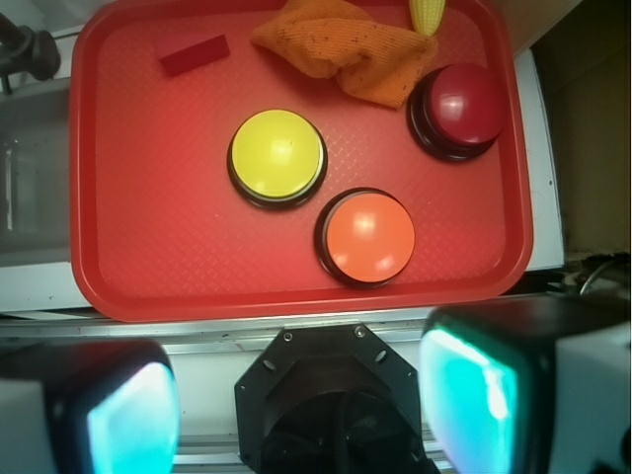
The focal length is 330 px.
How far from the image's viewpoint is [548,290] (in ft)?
0.96

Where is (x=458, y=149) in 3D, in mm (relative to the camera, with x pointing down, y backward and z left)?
(-77, -268, -133)

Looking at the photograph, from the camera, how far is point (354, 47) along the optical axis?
22.4 centimetres

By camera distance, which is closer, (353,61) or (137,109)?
(353,61)

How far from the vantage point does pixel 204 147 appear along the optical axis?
0.29 meters

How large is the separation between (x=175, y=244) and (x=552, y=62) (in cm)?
39.6

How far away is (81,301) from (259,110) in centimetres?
23.6

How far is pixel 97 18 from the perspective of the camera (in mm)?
289

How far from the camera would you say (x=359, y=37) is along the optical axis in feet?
0.72

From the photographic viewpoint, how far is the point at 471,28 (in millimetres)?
294

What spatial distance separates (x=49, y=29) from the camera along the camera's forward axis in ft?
0.98

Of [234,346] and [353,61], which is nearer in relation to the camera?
[353,61]

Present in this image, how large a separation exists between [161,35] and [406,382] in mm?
377

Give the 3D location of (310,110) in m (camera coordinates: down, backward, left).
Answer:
(-0.118, -0.289, -0.009)

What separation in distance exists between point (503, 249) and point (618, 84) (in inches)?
6.59

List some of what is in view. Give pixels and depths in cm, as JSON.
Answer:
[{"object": "red tray", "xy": [149, 266], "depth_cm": 28.5}, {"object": "orange button", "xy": [365, 235], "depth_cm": 25.4}, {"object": "orange cloth", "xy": [346, 44], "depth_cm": 22.4}, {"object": "yellow button", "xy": [277, 155], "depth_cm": 25.2}, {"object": "red button", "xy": [458, 107], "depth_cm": 25.6}]

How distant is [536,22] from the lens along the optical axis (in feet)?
0.82
